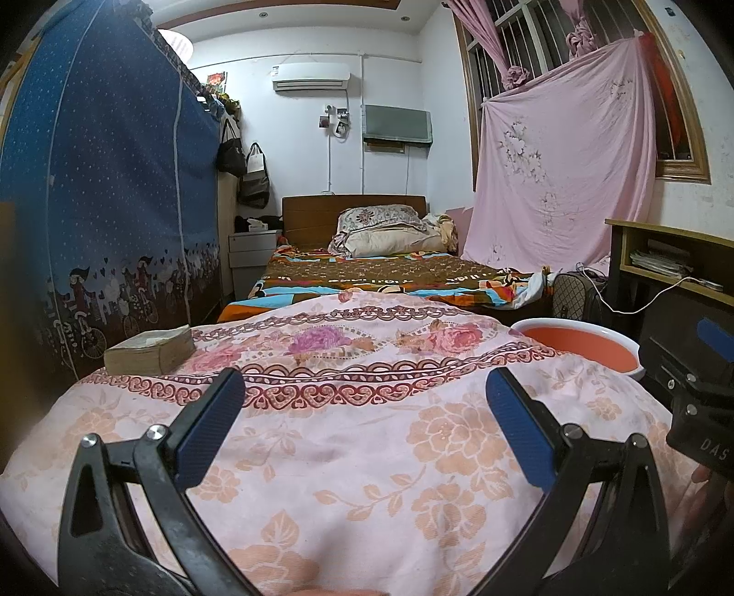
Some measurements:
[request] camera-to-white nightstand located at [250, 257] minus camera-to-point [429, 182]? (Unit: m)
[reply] -0.57 m.
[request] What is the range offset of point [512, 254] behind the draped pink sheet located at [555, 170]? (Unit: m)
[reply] 0.41 m.
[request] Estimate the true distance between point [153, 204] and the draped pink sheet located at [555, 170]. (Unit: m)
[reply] 1.90 m.
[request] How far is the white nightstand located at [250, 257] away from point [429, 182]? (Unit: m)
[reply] 1.91 m.
